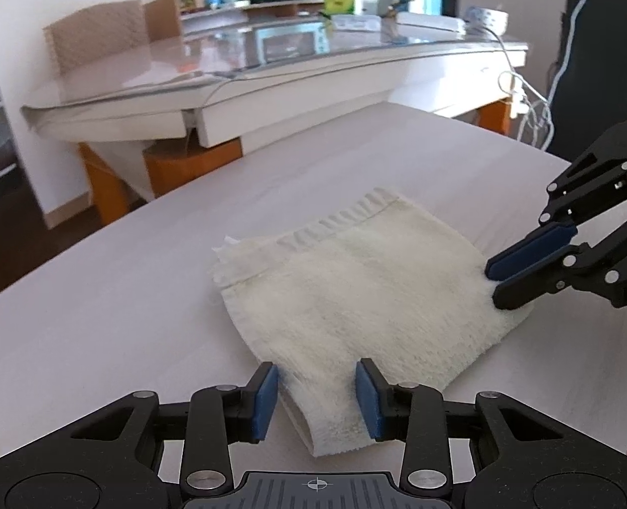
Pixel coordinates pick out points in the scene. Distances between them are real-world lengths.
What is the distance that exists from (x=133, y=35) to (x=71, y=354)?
1.577m

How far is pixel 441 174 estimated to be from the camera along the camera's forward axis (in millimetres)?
331

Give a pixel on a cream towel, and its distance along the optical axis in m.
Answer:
[356,300], 0.194 m

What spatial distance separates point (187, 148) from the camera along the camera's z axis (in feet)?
1.157

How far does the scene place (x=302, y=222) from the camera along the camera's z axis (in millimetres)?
278

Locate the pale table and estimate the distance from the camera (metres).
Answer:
[64, 330], 0.204 metres

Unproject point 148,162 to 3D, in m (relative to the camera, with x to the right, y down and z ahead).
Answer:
(-0.175, -0.101, 0.366)

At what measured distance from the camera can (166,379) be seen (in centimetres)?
17.6

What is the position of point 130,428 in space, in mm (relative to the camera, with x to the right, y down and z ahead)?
(-41, 38, 71)

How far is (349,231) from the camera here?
246 mm

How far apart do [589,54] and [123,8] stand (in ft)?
5.478

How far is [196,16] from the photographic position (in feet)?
4.539

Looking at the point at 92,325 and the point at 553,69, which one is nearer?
the point at 92,325

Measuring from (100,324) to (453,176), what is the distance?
31.0 cm

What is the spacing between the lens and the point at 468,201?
0.954 ft

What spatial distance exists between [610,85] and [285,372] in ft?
3.764

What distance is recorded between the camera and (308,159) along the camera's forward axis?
0.364 meters

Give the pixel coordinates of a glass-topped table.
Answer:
(262, 63)

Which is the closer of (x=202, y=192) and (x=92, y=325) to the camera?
(x=92, y=325)

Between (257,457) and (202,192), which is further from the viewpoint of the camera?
(202,192)
